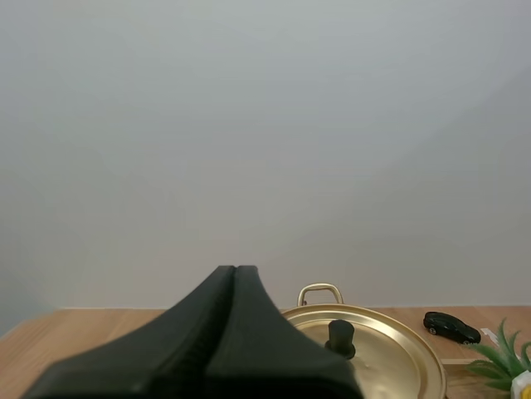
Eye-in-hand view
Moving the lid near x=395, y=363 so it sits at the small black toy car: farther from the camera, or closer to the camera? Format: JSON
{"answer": "farther"}

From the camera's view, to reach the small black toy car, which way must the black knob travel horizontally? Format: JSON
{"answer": "right"}

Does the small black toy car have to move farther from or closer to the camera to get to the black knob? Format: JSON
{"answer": "closer"}

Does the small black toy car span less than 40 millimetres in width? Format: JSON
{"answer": true}

